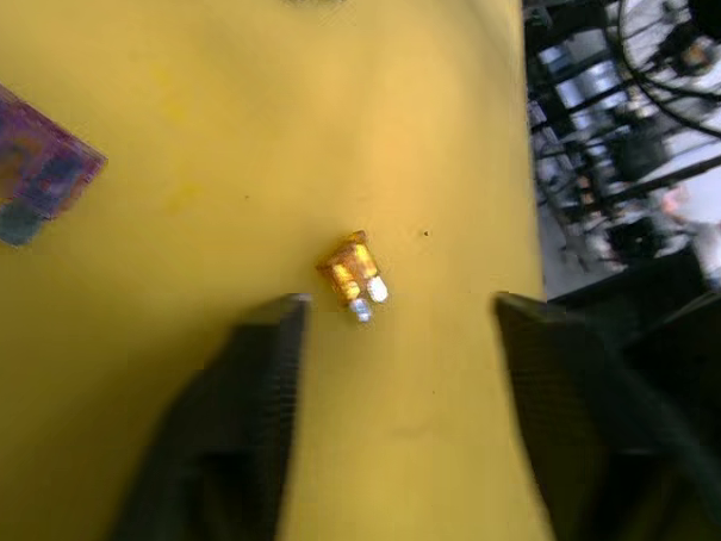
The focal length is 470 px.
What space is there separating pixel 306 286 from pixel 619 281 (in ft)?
1.623

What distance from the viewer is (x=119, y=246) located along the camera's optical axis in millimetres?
73

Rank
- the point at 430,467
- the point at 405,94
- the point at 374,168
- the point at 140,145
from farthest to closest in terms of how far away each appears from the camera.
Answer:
the point at 405,94 → the point at 374,168 → the point at 430,467 → the point at 140,145

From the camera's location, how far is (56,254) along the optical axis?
0.066m

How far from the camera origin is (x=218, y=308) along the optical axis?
0.083 meters

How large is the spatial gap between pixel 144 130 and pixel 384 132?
0.082 meters

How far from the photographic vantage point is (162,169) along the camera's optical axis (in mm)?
84

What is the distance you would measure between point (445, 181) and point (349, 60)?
0.053 meters

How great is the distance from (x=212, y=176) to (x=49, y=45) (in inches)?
1.30

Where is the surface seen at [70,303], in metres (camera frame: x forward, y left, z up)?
(0.065, 0.041, -0.005)

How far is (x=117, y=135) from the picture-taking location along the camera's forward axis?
0.080m

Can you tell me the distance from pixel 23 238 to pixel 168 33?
0.056 meters

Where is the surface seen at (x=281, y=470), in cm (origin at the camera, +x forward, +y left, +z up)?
(6.3, 1.1, -2.7)

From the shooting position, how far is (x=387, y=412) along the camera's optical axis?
10.6cm

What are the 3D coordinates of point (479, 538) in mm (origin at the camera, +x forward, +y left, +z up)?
(114, -29, -66)

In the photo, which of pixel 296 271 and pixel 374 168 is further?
pixel 374 168

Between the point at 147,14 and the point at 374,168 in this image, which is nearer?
the point at 147,14

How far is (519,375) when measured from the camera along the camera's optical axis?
85mm

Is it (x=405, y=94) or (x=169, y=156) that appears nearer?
(x=169, y=156)

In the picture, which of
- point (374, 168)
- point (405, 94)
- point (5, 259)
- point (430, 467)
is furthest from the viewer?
point (405, 94)

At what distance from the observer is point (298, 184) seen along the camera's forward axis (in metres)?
0.111

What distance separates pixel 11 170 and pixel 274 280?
0.047 meters

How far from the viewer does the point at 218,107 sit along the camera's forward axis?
10.0 centimetres
